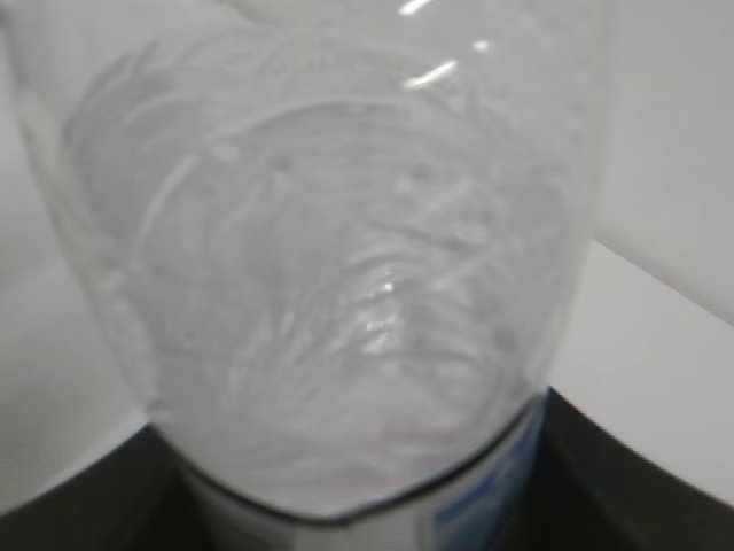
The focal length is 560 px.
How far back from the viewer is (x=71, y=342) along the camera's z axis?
0.304 m

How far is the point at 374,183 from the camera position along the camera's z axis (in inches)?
13.42

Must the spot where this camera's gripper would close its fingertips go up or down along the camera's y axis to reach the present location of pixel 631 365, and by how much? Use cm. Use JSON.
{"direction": "down", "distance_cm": 5.3}

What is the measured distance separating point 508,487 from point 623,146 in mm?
368

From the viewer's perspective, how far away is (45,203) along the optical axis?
359 millimetres

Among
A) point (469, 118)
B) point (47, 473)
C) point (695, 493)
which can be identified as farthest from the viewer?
point (469, 118)

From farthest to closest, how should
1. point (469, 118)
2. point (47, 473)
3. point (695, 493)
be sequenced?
point (469, 118), point (47, 473), point (695, 493)

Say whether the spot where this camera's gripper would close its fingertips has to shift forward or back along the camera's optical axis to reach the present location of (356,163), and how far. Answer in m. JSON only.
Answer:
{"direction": "forward", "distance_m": 0.222}

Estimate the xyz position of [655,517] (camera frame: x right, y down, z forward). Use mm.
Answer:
(32, 29, 64)

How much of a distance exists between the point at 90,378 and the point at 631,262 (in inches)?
15.83

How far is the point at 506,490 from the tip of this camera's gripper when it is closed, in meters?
0.036

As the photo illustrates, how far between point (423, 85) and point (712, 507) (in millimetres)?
331

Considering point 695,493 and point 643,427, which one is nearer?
point 695,493

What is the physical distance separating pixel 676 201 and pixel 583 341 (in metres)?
0.122

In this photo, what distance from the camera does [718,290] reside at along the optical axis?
0.432m

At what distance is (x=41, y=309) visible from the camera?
1.026 feet

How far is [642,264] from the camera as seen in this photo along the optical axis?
0.457m

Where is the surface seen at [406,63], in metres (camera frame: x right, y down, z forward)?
(0.024, -0.126, 0.370)

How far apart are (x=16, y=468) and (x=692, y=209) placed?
440 millimetres

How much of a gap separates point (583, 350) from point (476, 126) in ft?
0.577

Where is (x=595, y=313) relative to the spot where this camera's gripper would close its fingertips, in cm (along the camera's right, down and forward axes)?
(17.4, 1.9, 31.0)

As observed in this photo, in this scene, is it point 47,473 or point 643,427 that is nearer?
point 47,473

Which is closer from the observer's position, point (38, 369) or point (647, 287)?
point (38, 369)

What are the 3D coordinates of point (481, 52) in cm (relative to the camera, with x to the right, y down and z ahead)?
(7.2, -13.1, 36.4)

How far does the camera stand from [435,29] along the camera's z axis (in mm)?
367

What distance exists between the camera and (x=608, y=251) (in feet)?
1.564

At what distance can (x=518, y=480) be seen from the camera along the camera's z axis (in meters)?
0.095
